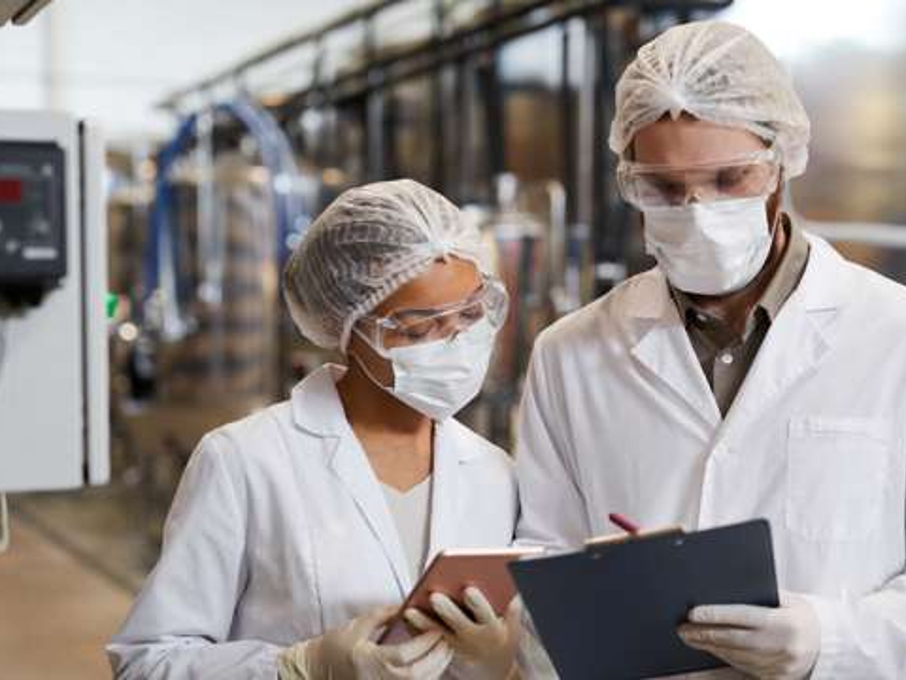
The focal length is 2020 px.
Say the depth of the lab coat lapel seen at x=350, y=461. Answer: 2.45 metres
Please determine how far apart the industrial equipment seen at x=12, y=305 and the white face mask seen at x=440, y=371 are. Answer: 0.61 metres
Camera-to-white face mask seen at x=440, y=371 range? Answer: 2.44 metres
